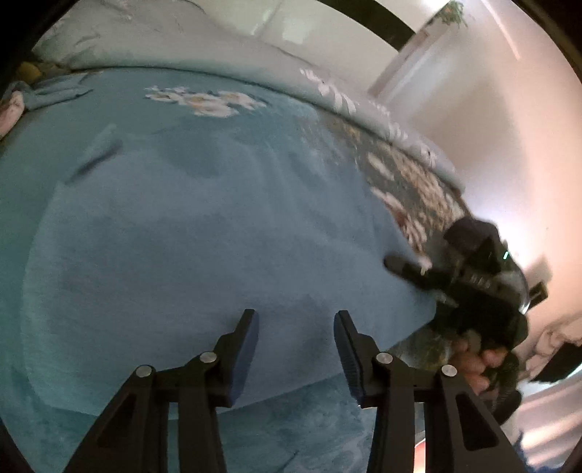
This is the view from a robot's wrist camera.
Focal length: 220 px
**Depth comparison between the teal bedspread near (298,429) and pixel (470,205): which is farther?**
Pixel (470,205) is farther.

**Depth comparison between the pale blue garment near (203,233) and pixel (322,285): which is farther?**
Pixel (322,285) is farther.

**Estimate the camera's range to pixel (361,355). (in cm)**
About 8.2 cm from the camera.

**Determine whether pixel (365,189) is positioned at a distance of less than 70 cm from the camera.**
Yep

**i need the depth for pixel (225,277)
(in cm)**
It's about 15.8 cm away.

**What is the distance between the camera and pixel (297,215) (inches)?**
The depth is 9.1 in.

